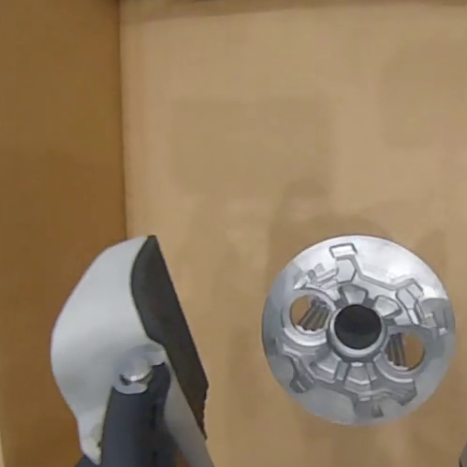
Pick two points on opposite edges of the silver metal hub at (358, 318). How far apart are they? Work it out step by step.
Physical span ≈ 5.8 cm
Edges: (358, 236), (358, 424)
Span in the image = 424 − 236 = 188 px
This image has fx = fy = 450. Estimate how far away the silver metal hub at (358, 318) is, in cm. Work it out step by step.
Distance = focal length × physical span ÷ span in the image = 450 × 5.8 ÷ 188 = 13.9 cm
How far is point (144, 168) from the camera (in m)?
0.193
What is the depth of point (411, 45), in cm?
17.0
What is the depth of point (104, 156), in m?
0.178
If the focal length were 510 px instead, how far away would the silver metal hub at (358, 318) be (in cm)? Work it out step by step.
Distance = focal length × physical span ÷ span in the image = 510 × 5.8 ÷ 188 = 15.7 cm
